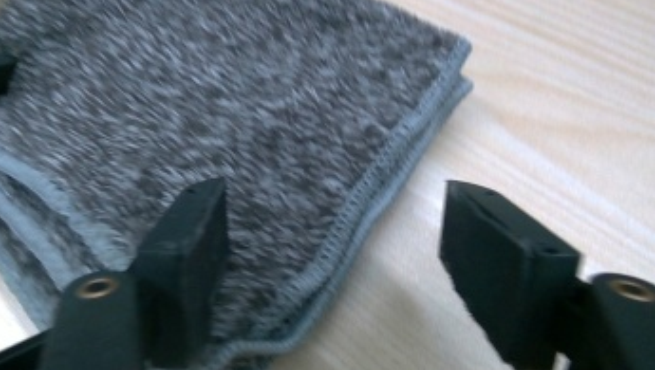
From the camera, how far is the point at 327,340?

Around 11.4 centimeters.

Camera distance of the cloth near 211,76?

It's about 14.4 centimeters away.

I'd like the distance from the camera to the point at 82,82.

I'd say 11.9 centimeters.

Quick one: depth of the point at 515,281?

Estimated at 7.1 centimeters.

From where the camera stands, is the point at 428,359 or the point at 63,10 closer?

I'd say the point at 428,359.

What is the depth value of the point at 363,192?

About 11.9 centimeters from the camera.

